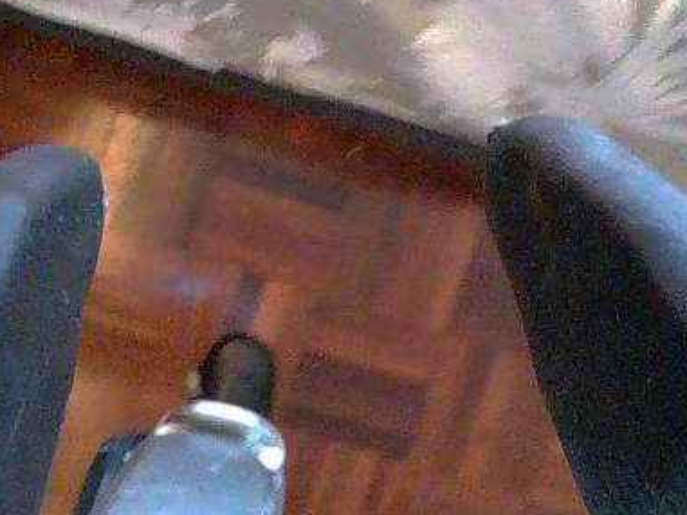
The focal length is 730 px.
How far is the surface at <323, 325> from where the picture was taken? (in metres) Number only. 0.686
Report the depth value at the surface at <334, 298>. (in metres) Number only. 0.686
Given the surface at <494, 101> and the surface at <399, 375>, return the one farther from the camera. surface at <399, 375>
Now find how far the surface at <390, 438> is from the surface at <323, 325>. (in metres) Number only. 0.129
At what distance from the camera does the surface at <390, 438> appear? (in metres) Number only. 0.702
